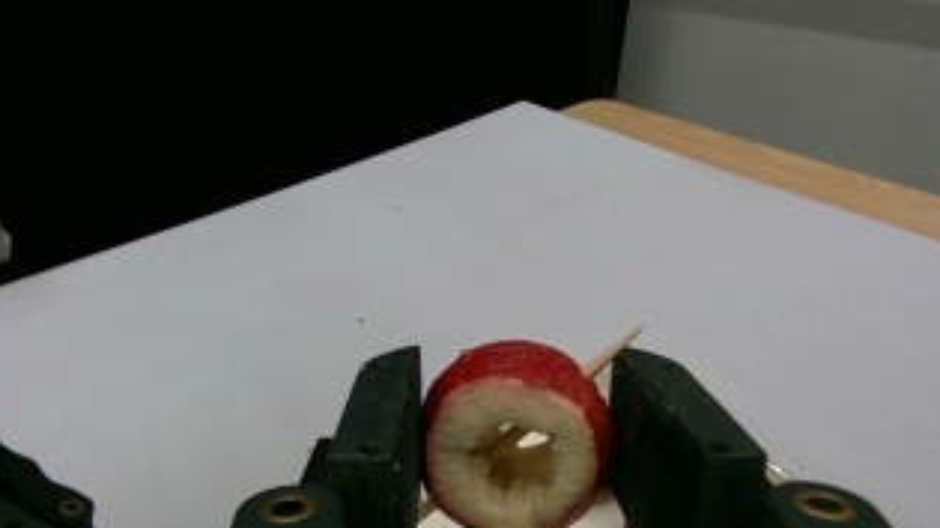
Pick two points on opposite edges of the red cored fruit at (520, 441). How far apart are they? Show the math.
Actual size ≈ 2.3 cm
Edge pixels: (428, 441), (610, 441)
Apparent size = 610 - 428 = 182 px
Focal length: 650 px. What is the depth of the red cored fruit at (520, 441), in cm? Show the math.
Distance from the camera = focal length · actual size / apparent size = 650 · 2.3 / 182 = 8.2 cm
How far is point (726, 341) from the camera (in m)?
0.325
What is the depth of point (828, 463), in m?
0.260
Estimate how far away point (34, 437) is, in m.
0.330
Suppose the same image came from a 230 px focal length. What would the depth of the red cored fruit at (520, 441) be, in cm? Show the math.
Distance from the camera = focal length · actual size / apparent size = 230 · 2.3 / 182 = 2.9 cm
